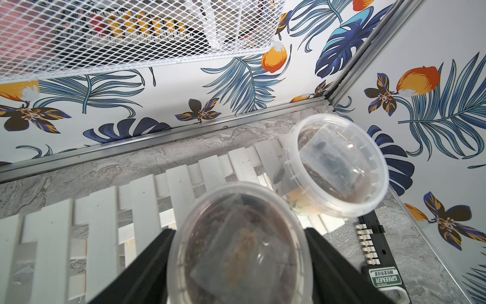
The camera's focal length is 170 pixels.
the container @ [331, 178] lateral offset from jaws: right 0.061 metres
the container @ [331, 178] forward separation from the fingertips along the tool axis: 0.028 metres
